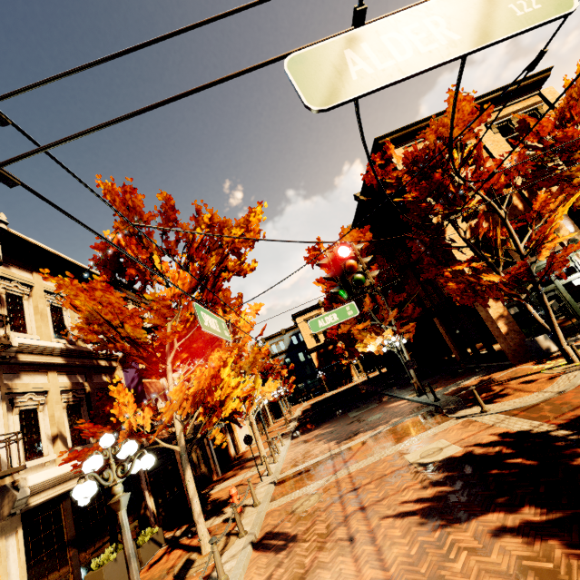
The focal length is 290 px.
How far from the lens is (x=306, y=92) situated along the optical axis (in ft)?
5.46

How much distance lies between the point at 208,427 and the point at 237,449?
674 inches

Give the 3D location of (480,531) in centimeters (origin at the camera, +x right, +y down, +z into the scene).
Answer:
(314, 398, 477)

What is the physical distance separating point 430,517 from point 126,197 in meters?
12.0

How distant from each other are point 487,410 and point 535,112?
18640mm

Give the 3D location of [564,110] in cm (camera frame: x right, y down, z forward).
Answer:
(1205, -790, 1279)

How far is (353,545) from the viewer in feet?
19.2

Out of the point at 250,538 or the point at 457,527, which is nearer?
the point at 457,527

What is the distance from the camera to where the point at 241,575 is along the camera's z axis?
639cm

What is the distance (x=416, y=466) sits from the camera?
8.05 m

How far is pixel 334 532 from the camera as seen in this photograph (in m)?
6.63

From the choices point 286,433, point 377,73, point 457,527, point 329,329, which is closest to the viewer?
point 377,73

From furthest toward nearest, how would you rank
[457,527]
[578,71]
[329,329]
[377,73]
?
1. [329,329]
2. [578,71]
3. [457,527]
4. [377,73]

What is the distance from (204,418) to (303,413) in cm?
2708

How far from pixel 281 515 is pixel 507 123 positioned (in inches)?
911

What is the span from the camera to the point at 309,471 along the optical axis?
11.8 m

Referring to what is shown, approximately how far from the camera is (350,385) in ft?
146

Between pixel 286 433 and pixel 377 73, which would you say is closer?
pixel 377 73

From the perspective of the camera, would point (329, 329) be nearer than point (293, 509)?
No

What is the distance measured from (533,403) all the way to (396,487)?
16.7ft

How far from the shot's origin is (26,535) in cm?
703

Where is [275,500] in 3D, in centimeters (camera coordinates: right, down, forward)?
(-52, 742, 1022)

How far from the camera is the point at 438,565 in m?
4.48
